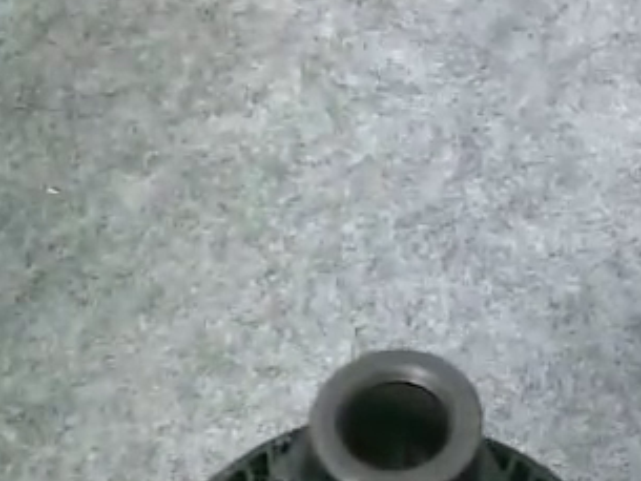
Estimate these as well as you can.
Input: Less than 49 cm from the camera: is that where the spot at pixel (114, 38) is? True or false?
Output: true
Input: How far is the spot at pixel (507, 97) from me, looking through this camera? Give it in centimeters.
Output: Maybe 24.0 cm.
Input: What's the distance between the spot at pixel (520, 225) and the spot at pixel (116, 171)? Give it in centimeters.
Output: I get 11.1 cm.
